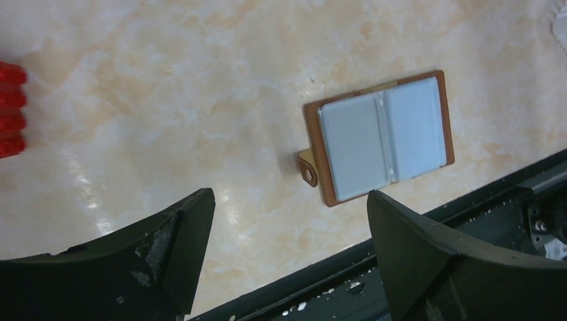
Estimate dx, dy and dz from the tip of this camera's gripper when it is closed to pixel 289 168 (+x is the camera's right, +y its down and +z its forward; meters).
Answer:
(0.001, -0.012, 0.125)

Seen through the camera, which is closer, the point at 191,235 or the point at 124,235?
the point at 124,235

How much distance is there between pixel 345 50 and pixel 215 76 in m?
0.12

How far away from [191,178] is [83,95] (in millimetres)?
102

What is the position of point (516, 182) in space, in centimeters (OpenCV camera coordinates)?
(29.6, 2.8, 37.1)

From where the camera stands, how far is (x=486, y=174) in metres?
0.35

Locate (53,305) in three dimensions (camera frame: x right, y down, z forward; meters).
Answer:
(-0.044, 0.027, 0.054)

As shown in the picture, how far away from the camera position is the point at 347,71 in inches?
10.84

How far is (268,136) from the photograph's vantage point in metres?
0.26

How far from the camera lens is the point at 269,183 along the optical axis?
27.1 centimetres

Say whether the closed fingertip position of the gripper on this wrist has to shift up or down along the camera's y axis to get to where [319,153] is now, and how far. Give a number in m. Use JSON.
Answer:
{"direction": "up", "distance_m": 0.026}

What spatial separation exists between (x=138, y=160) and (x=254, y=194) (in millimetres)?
103

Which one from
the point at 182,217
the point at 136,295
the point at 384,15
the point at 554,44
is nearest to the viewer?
the point at 136,295

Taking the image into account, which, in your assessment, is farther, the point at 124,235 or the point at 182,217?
the point at 182,217

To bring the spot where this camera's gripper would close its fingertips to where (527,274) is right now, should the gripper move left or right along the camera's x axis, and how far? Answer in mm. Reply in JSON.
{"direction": "right", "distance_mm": 40}

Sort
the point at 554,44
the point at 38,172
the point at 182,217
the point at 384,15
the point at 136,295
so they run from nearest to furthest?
the point at 136,295 → the point at 182,217 → the point at 38,172 → the point at 384,15 → the point at 554,44

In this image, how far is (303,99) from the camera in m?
0.27

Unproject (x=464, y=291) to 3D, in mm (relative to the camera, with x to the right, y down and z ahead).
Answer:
(40, 30, 65)

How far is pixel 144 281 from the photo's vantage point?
0.264 ft

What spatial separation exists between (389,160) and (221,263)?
7.61 inches

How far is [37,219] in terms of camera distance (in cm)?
22.2

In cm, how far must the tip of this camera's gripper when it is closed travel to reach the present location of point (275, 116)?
12.8

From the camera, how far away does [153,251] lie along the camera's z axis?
86mm

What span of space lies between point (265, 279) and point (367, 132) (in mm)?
177

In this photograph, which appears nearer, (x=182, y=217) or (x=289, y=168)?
(x=182, y=217)

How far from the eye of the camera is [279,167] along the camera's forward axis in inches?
10.68

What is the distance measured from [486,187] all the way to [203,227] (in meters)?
0.36
